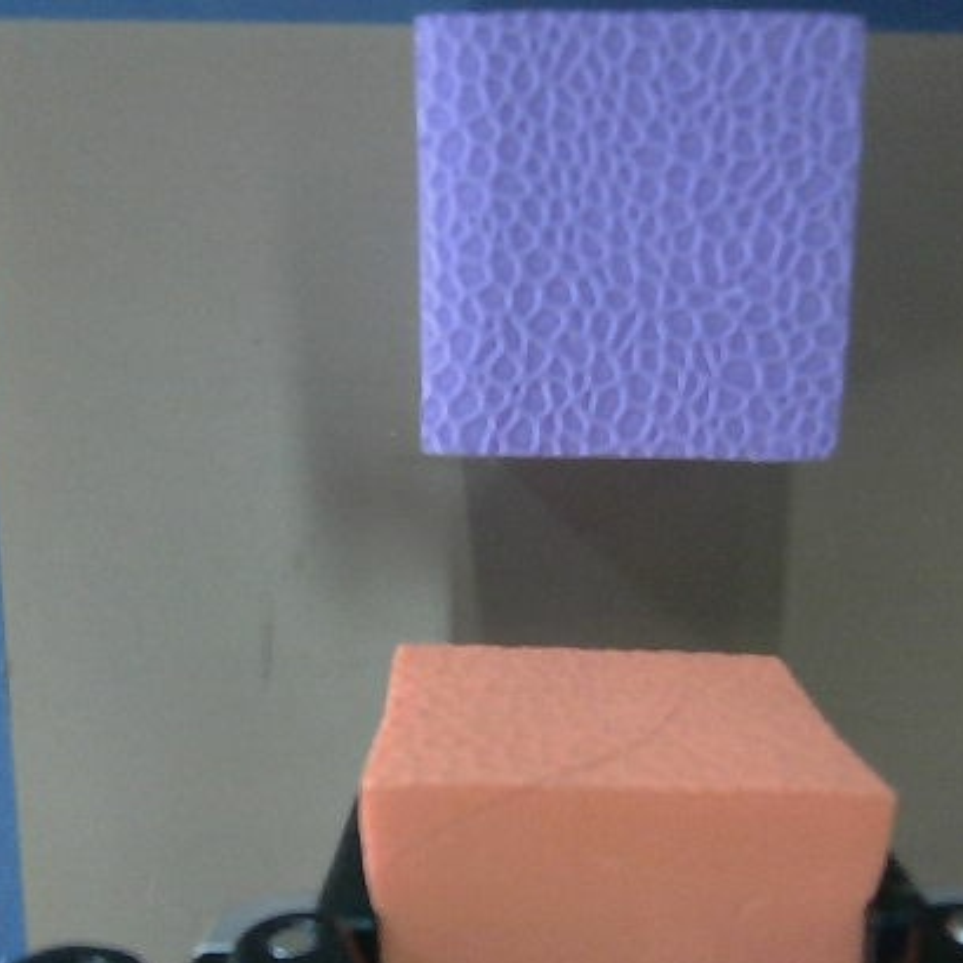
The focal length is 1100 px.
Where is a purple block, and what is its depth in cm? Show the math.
Location: (639, 236)
Opposite edges: (421, 231), (854, 238)
Span in the image = √((854 − 421)² + (238 − 231)²) = 433 px
Real span ≈ 5.7 cm
Depth = focal length × real span ÷ span in the image = 1100 × 5.7 ÷ 433 = 14.5 cm
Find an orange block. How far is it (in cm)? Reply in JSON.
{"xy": [622, 874], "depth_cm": 12.2}
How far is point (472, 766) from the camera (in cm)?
12.3
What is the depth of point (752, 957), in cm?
12.0
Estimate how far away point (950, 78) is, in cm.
20.1
